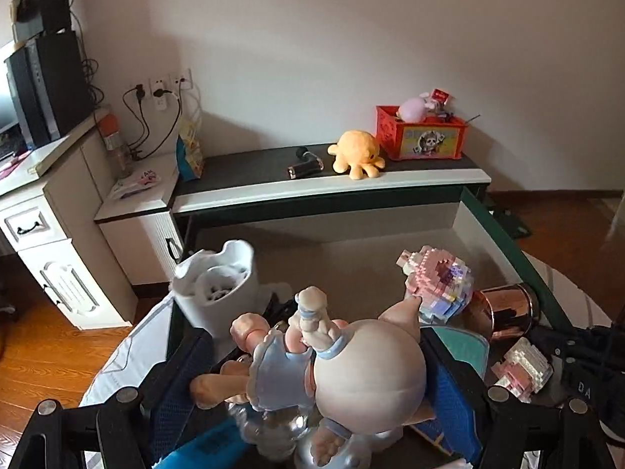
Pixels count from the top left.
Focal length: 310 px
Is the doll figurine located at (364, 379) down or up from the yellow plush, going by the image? down
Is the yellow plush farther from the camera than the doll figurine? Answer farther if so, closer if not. farther
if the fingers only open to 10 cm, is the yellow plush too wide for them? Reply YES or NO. YES
